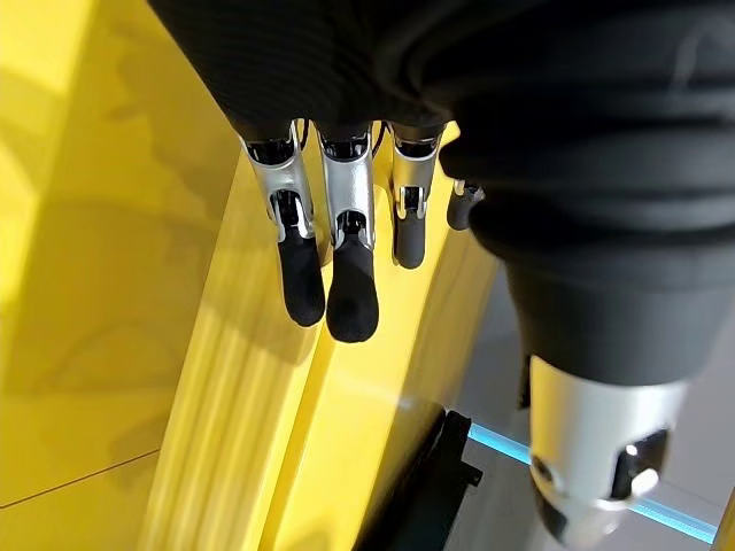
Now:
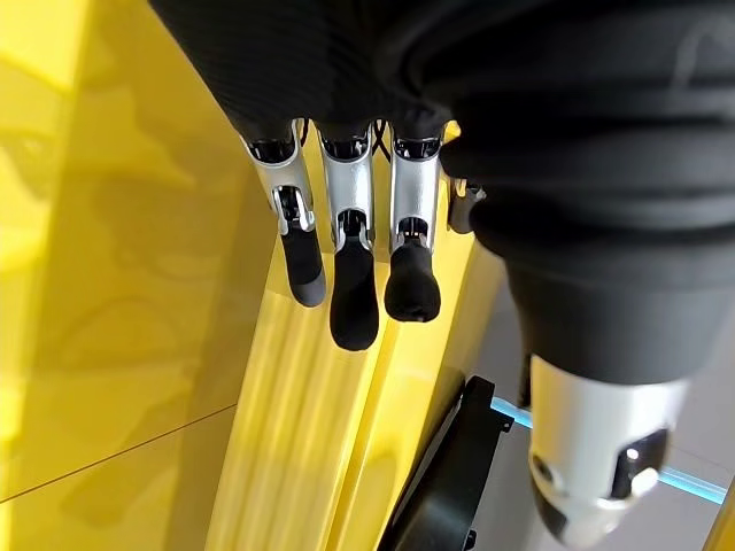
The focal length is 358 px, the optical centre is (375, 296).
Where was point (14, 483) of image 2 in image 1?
out of view
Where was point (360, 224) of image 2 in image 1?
moved
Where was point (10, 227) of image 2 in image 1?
out of view
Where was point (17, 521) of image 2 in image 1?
out of view
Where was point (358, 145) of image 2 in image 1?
on the gripper
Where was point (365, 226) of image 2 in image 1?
moved
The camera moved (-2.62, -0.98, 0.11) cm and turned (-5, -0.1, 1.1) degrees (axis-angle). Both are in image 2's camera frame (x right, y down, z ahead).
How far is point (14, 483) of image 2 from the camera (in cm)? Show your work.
Match in image 1: out of view, so can't triangulate
Depth by eye ≈ 28.1 cm
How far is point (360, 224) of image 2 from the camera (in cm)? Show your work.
Match in image 1: it moved, so can't triangulate
Depth by eye ≈ 12.8 cm
